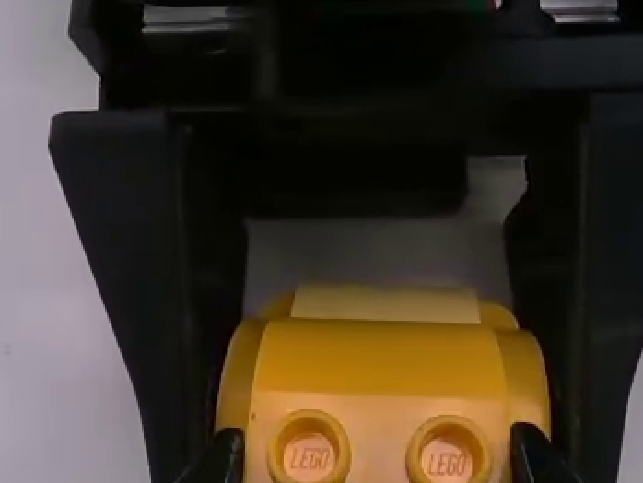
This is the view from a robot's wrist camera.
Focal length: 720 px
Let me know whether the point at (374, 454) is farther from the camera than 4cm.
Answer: yep
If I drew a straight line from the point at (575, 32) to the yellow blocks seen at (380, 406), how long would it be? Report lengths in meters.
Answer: Close to 0.066m.
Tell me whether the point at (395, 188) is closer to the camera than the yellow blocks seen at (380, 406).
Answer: nope
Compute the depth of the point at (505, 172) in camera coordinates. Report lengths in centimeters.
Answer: 17.9cm from the camera.
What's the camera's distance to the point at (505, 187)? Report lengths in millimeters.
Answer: It's about 177mm away.
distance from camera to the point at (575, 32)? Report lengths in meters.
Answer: Somewhere near 0.110m.
